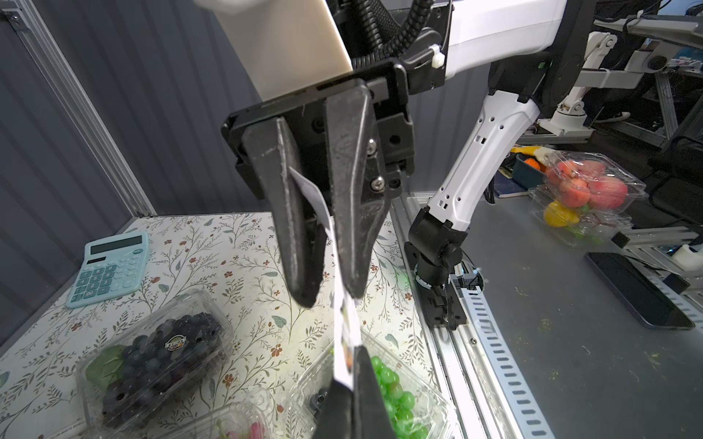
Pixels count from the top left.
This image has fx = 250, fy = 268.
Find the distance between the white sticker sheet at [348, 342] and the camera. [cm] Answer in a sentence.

Its depth is about 8.1 cm.

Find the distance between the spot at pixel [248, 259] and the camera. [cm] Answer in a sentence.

Its depth is about 56.4 cm.

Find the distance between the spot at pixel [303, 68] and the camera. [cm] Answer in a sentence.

Its depth is about 11.9 cm.

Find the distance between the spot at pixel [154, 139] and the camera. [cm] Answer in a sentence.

Its depth is about 63.5 cm.

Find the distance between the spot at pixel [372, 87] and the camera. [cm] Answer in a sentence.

Its depth is about 12.5 cm.

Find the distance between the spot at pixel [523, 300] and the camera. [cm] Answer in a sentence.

Its depth is about 47.1 cm.

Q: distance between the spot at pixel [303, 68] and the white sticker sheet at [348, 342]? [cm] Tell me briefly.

Somewhere around 11.5 cm.

